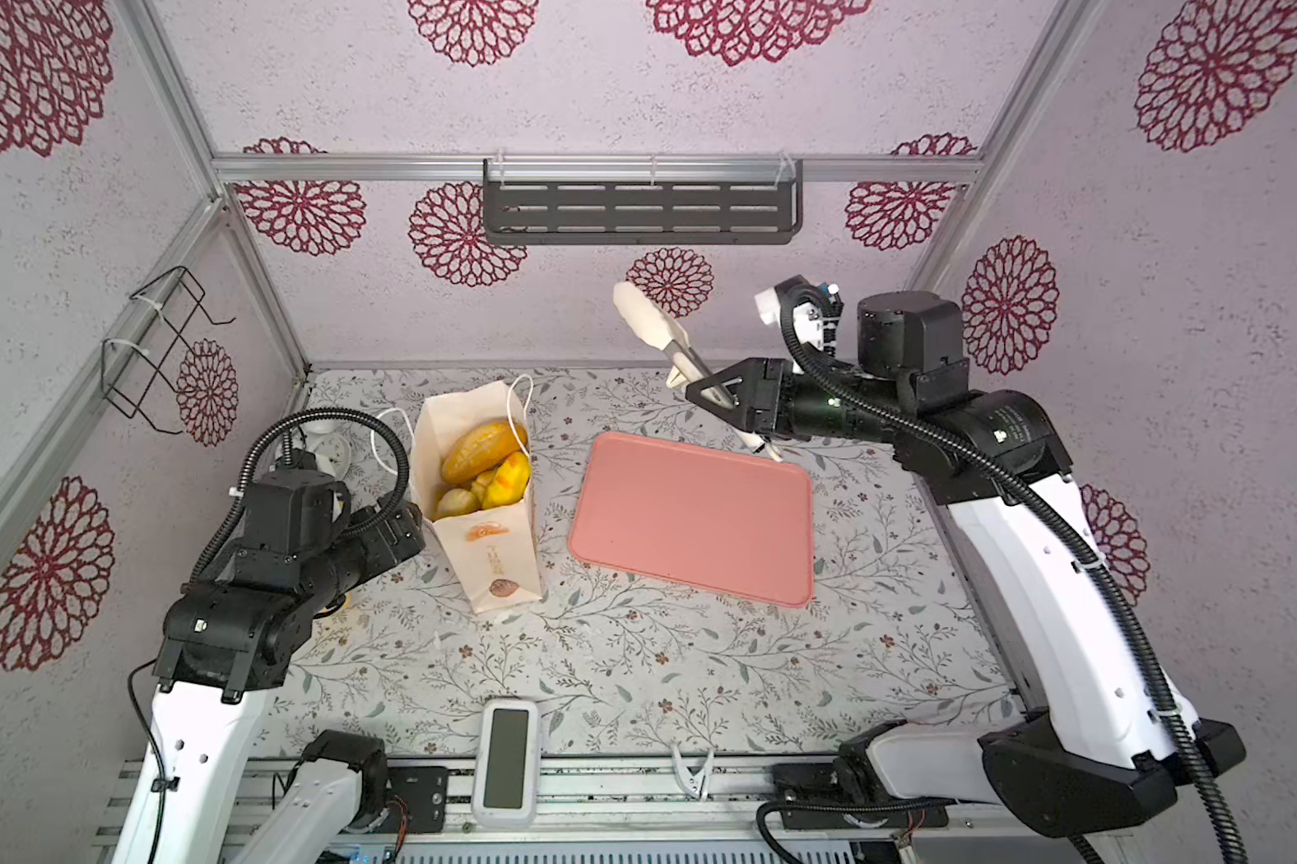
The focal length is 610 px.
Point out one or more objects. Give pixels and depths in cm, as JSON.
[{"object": "yellow orange striped fake bread", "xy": [513, 476], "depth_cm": 79.5}, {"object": "white digital timer", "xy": [506, 752], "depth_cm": 75.6}, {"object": "white plastic clip", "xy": [694, 786], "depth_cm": 75.3}, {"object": "small round fake bread", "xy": [456, 501], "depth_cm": 80.7}]
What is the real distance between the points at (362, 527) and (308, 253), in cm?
67.8
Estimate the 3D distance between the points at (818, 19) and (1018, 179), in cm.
40.1
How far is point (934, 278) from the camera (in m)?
1.09
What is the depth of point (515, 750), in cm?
75.7
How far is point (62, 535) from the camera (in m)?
0.69
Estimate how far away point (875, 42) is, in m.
0.83
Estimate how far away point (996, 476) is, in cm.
40.2
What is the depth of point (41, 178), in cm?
66.0
